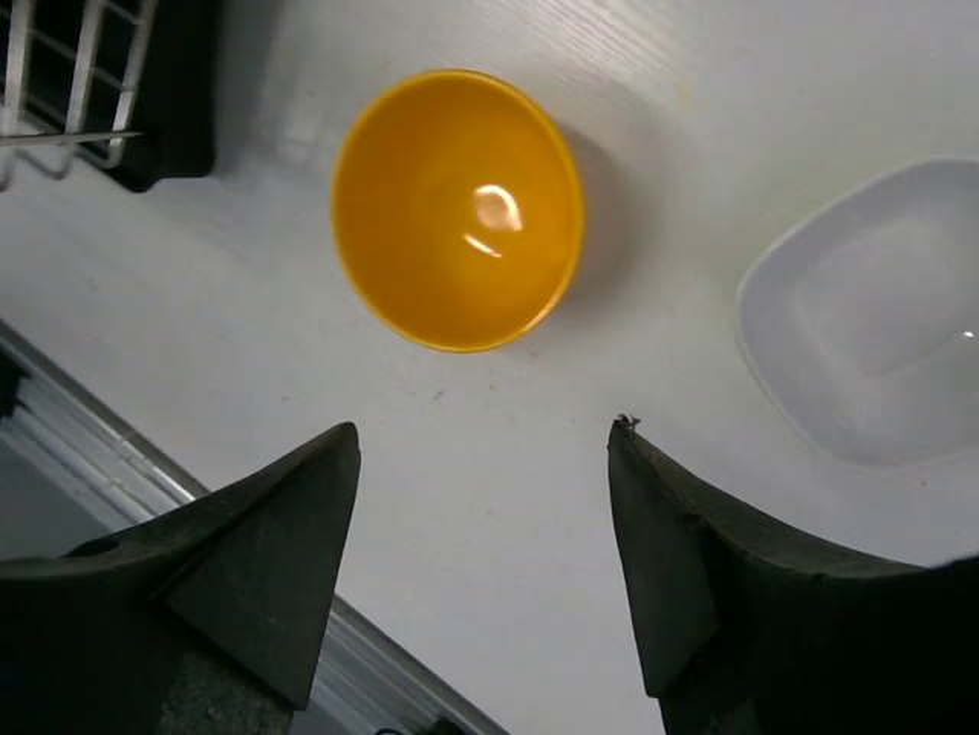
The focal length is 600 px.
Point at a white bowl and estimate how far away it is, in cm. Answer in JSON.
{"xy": [858, 310], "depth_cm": 25.0}
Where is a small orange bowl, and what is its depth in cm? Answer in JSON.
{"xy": [461, 207], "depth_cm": 27.7}
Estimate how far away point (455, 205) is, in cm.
27.7
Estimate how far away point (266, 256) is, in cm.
34.8
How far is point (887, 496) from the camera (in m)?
0.270
